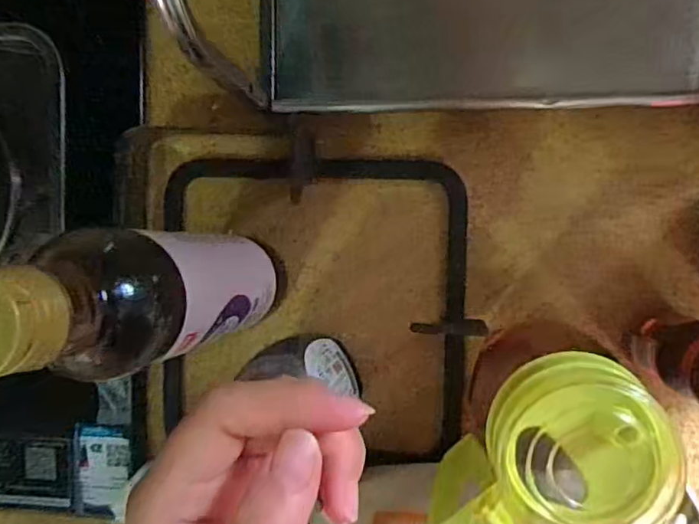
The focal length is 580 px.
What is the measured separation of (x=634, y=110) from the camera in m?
0.369

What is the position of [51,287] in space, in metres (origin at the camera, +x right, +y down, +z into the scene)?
(-0.093, 0.008, 0.188)

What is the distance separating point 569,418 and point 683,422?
0.173 meters

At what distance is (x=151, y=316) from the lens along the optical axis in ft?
0.774

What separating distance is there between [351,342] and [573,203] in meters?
0.174

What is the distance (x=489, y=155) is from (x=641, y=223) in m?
0.107

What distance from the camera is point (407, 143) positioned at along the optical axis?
0.391 m

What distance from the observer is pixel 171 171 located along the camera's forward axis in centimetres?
41.6

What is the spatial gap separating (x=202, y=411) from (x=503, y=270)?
0.867 feet

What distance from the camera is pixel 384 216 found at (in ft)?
1.305

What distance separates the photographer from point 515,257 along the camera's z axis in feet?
1.244

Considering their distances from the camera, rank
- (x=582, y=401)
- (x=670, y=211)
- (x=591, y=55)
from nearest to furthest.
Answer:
(x=582, y=401), (x=670, y=211), (x=591, y=55)

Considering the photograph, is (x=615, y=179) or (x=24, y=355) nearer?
(x=24, y=355)

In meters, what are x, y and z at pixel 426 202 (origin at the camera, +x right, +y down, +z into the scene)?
(0.052, -0.040, 0.388)

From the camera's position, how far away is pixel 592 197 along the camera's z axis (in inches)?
14.61

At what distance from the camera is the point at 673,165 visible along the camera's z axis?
0.363m

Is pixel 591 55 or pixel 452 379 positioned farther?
pixel 591 55

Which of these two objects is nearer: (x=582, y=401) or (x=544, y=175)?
(x=582, y=401)

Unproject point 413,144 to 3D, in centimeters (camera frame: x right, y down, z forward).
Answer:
(4.4, -7.9, 39.0)

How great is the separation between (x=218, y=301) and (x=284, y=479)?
139mm

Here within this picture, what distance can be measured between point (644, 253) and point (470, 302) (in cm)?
11.6

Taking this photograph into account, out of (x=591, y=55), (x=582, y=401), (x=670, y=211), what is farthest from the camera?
(x=591, y=55)

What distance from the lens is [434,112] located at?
389 millimetres
